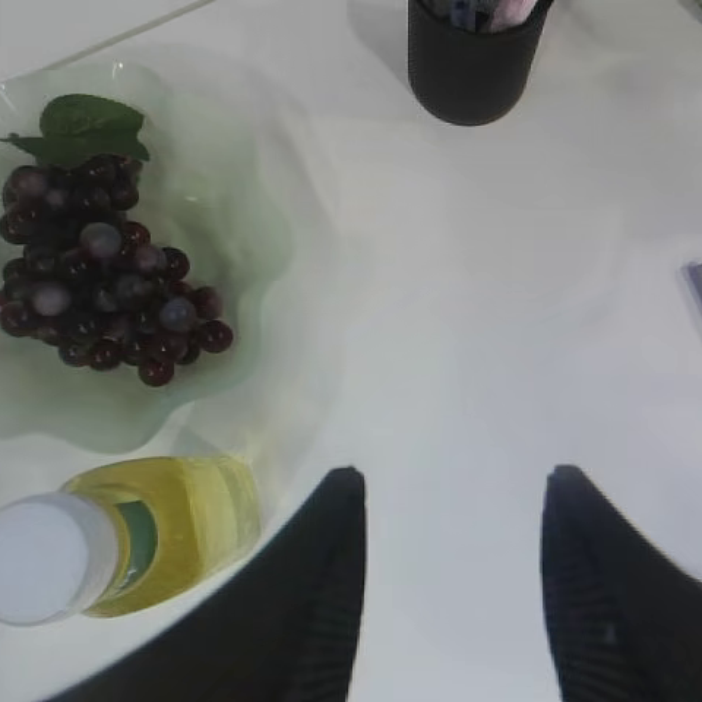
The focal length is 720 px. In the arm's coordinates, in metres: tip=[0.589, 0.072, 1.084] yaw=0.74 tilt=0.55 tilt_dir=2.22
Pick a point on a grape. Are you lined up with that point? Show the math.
Grape: pixel (51, 299)
Spot straight below the gripper: (417, 476)
Offset right in the image ≈ -0.186 m
Offset up in the image ≈ 0.089 m
Image right, in the arm's axes = (cos(yaw), sin(yaw)) = (cos(0.74), sin(0.74)) = (0.738, 0.674)
Image up, in the arm's axes = (-sin(yaw), cos(yaw)) = (-0.674, 0.738)
Move = offset right × image right + offset up × image up = -0.186 × (0.738, 0.674) + 0.089 × (-0.674, 0.738) = (-0.197, -0.060) m
Target = tip + move = (0.589, 0.072) + (-0.197, -0.060) = (0.392, 0.012) m
Distance to move = √((-0.197)² + (-0.060)²) = 0.206 m
Lined up (within 0.02 m)? 0.206 ≥ 0.02, so no
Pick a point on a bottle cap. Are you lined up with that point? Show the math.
Bottle cap: pixel (46, 555)
Spot straight below the gripper: (417, 476)
Offset right in the image ≈ -0.119 m
Offset up in the image ≈ -0.020 m
Image right, in the arm's axes = (cos(yaw), sin(yaw)) = (cos(0.74), sin(0.74)) = (0.738, 0.674)
Image up, in the arm's axes = (-sin(yaw), cos(yaw)) = (-0.674, 0.738)
Move = offset right × image right + offset up × image up = -0.119 × (0.738, 0.674) + (-0.020) × (-0.674, 0.738) = (-0.074, -0.095) m
Target = tip + move = (0.589, 0.072) + (-0.074, -0.095) = (0.515, -0.023) m
Distance to move = √((-0.074)² + (-0.095)²) = 0.120 m
Lined up (within 0.02 m)? 0.120 ≥ 0.02, so no
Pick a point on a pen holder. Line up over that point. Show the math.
Pen holder: pixel (467, 76)
Spot straight below the gripper: (417, 476)
Offset right in the image ≈ 0.025 m
Offset up in the image ≈ 0.230 m
Image right, in the arm's axes = (cos(yaw), sin(yaw)) = (cos(0.74), sin(0.74)) = (0.738, 0.674)
Image up, in the arm's axes = (-sin(yaw), cos(yaw)) = (-0.674, 0.738)
Move = offset right × image right + offset up × image up = 0.025 × (0.738, 0.674) + 0.230 × (-0.674, 0.738) = (-0.137, 0.187) m
Target = tip + move = (0.589, 0.072) + (-0.137, 0.187) = (0.452, 0.259) m
Distance to move = √((-0.137)² + 0.187²) = 0.232 m
Lined up already (within 0.02 m)? 0.232 ≥ 0.02, so no
